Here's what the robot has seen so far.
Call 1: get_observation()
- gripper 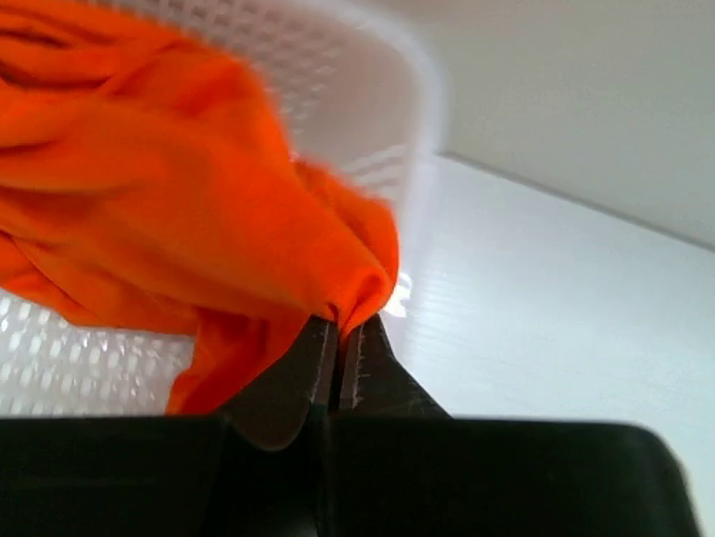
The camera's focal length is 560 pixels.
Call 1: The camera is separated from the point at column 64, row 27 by 0.243 metres.
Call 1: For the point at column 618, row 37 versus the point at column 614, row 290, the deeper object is the point at column 614, row 290.
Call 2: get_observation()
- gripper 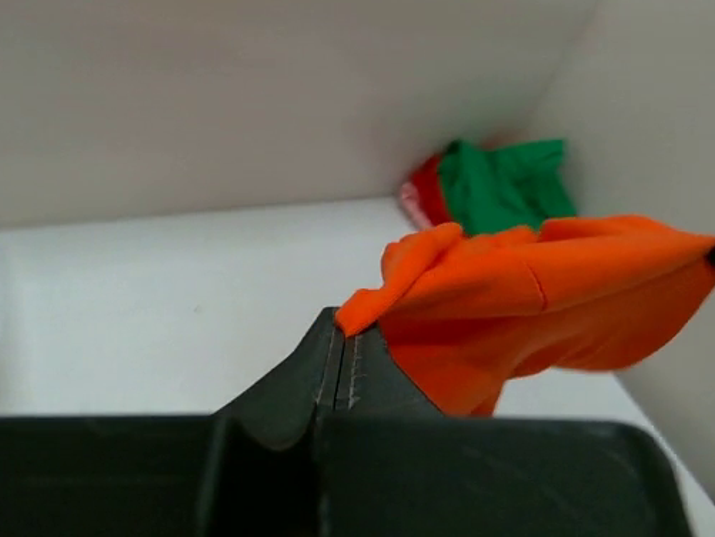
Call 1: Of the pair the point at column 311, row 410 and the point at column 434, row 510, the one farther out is the point at column 311, row 410.
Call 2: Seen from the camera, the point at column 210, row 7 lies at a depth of 0.611 metres.
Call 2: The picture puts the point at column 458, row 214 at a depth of 0.944 metres.
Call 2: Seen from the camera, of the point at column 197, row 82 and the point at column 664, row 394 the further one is the point at column 664, row 394.
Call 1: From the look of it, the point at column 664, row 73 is 0.246 metres from the camera.
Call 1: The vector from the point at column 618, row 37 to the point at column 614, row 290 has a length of 0.216 metres.
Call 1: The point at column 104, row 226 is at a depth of 0.225 metres.
